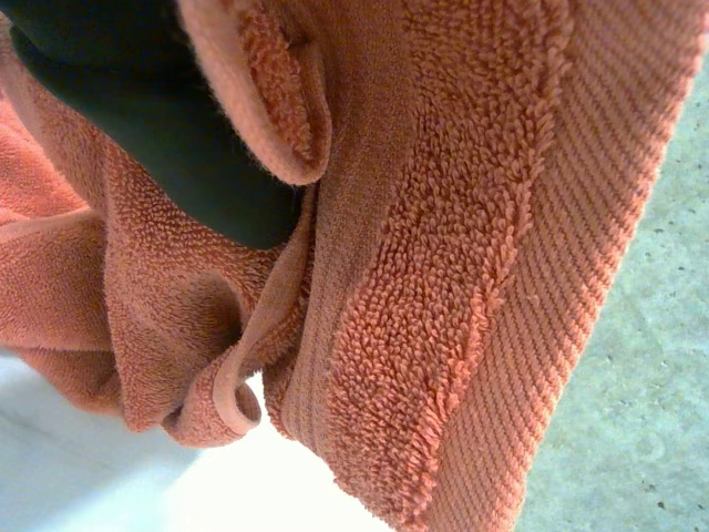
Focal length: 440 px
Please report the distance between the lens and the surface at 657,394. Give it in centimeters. about 52.7cm
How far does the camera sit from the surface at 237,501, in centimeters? about 28.6cm
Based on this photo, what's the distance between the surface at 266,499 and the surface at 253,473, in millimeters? about 20mm
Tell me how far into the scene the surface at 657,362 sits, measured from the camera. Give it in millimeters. about 523mm
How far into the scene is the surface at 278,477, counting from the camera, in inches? about 12.8in
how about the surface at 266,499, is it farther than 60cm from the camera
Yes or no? no
